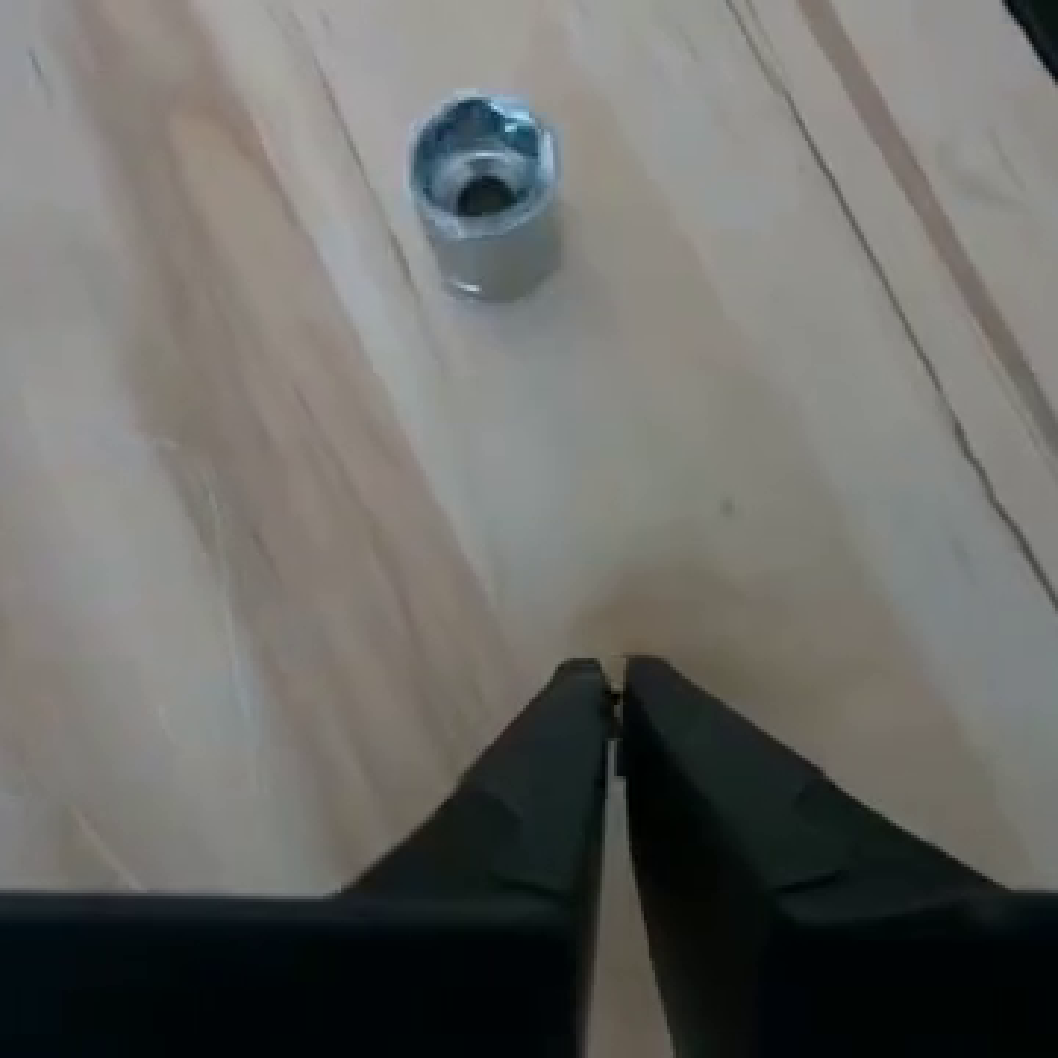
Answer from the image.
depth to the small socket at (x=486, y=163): 11.5cm.
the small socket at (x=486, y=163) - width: 1.6cm.
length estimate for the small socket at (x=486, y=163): 2.3cm.
